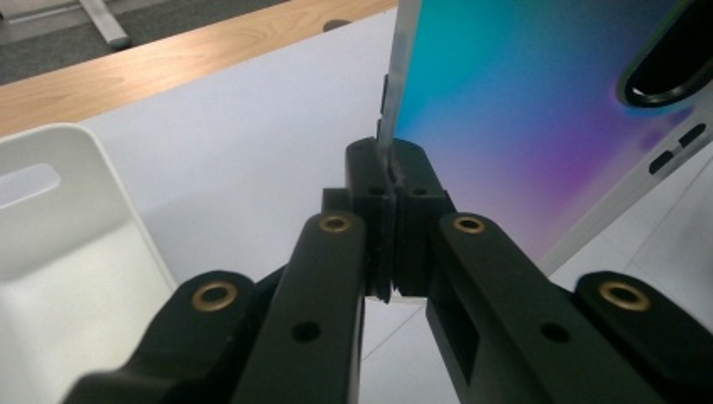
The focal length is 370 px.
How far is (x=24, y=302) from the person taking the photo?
233 millimetres

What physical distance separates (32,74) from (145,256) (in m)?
1.304

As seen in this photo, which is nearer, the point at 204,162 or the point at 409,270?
the point at 409,270

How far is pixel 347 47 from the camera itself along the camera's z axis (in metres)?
0.418

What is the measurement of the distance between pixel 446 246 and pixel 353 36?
0.414m

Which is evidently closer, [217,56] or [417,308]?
[417,308]

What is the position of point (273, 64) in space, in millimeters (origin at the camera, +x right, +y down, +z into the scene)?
(-88, -145, 385)

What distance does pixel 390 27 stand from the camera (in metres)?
0.452

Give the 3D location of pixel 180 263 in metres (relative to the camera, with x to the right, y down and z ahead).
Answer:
(-0.127, 0.044, 0.263)

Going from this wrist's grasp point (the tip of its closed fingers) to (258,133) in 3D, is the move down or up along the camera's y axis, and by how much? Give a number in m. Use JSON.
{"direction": "up", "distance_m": 0.058}

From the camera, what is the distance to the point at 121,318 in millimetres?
237

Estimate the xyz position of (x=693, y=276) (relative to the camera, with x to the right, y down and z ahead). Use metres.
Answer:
(0.305, 0.067, 0.328)

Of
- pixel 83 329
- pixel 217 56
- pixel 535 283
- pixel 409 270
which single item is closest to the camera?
pixel 535 283

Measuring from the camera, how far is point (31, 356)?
0.719 feet

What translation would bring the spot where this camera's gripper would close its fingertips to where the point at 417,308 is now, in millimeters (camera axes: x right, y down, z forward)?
(41, 84, 165)

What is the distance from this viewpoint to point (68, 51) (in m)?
1.208

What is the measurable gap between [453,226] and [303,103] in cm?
31.1

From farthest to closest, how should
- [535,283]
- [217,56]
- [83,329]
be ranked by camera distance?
1. [217,56]
2. [83,329]
3. [535,283]

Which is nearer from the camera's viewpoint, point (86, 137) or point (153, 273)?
point (86, 137)

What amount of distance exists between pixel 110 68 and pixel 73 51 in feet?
3.777

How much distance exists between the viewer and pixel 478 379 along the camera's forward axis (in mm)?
64

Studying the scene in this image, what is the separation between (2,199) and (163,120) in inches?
5.02

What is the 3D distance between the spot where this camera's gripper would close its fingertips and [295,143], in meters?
0.241

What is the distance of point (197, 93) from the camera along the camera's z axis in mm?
349

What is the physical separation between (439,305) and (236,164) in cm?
26.6

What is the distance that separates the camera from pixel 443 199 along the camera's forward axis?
0.088 m

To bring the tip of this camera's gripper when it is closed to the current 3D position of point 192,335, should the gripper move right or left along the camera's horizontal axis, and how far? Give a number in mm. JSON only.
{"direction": "left", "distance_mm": 30}
